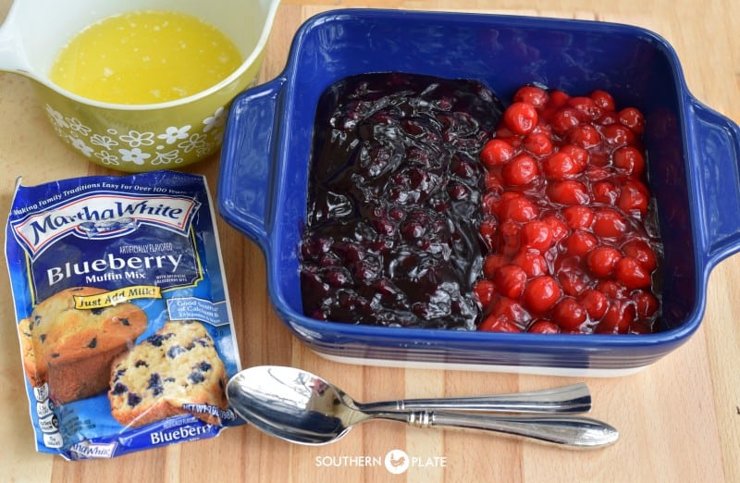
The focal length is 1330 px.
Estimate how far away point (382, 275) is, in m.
0.668
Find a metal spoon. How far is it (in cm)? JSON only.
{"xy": [338, 413], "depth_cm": 65.5}
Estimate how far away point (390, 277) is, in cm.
66.7
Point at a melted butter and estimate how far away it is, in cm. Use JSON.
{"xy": [144, 58], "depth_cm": 73.5}
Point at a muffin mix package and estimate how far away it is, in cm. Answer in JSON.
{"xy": [122, 313], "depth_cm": 67.8}
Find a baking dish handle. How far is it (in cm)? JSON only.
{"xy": [249, 161], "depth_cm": 67.0}
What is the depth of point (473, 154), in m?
0.716
